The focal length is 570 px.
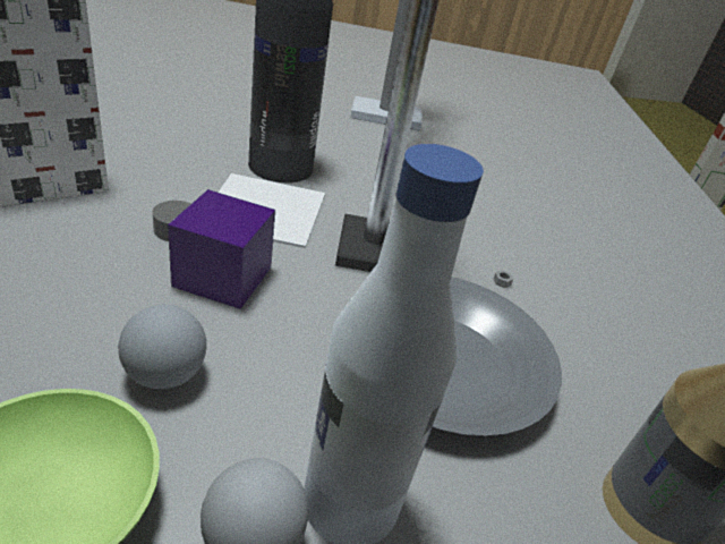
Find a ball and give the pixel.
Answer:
(162, 346)

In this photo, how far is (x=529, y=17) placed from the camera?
1204mm

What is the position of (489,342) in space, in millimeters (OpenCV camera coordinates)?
(107, 60, 480)

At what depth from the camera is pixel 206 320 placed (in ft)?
1.49

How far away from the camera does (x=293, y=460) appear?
1.200ft

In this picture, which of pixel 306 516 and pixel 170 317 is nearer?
pixel 306 516

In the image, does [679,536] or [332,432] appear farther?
[679,536]

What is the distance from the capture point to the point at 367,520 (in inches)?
12.20

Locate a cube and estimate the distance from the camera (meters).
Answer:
(221, 247), 0.437 meters

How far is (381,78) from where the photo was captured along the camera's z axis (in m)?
0.98

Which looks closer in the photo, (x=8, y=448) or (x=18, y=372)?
(x=8, y=448)

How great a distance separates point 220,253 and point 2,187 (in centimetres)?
23.6

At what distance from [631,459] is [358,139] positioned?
1.758 feet

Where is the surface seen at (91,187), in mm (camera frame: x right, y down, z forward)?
(-267, -83, 560)

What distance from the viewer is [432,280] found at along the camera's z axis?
22.8 centimetres

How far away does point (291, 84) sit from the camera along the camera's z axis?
0.58m

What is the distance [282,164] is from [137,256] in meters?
0.20

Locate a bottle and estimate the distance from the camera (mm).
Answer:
[391, 355], 240 mm

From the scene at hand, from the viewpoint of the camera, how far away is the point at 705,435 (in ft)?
1.00

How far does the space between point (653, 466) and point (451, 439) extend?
0.13 meters
